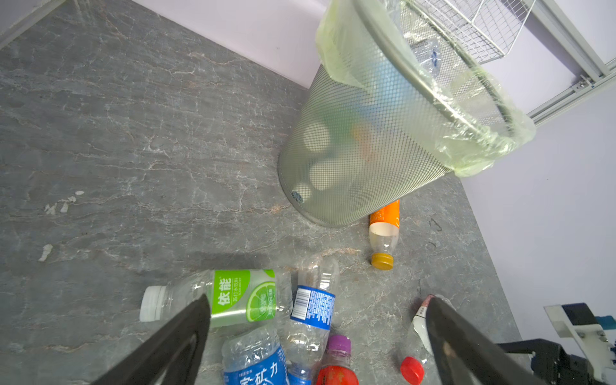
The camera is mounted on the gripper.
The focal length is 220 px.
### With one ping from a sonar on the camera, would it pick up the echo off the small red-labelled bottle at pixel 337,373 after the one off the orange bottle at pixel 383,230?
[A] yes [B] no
[B]

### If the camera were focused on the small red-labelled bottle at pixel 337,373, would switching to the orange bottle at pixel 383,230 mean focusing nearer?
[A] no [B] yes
[A]

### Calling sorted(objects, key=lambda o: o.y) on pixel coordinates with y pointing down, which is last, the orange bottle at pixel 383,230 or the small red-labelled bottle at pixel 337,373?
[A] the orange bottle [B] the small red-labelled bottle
[B]

